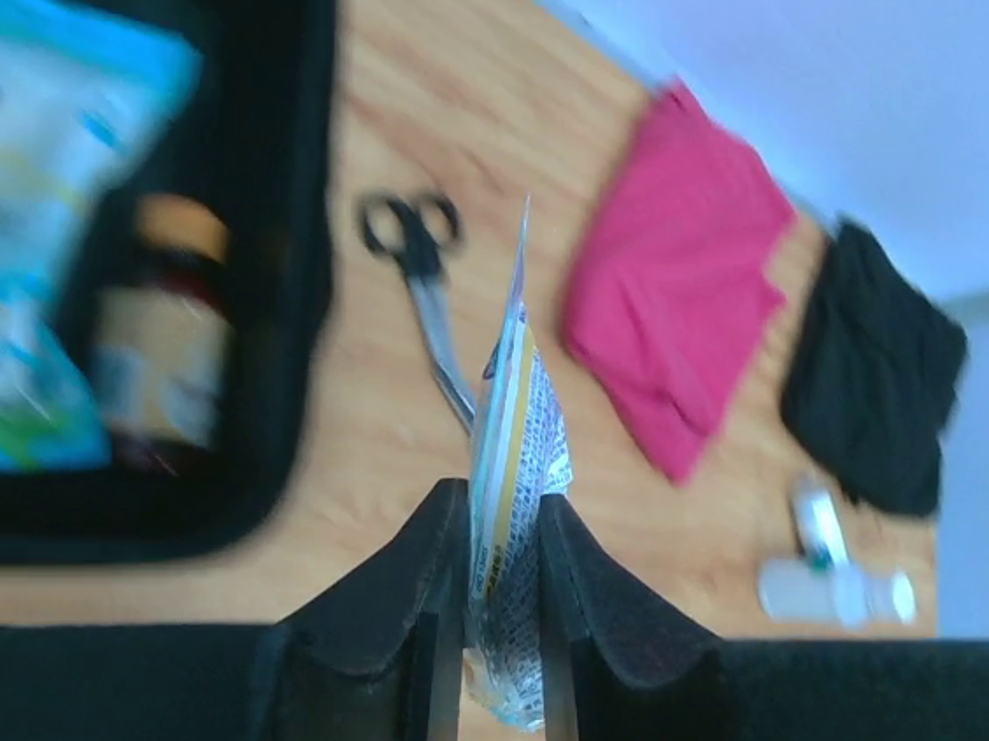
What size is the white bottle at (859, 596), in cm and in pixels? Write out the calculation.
True span ≈ 10.3 cm
Edges: (760, 587), (914, 602)
Apparent span = √((914 − 760)² + (602 − 587)²) = 155 px
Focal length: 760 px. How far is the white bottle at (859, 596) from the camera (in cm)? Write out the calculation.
Distance from the camera = focal length × true span / apparent span = 760 × 10.3 / 155 = 50.5 cm
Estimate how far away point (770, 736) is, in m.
0.032
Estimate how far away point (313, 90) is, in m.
0.271
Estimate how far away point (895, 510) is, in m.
0.683
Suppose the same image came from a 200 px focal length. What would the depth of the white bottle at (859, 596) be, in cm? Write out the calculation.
Distance from the camera = focal length × true span / apparent span = 200 × 10.3 / 155 = 13.3 cm
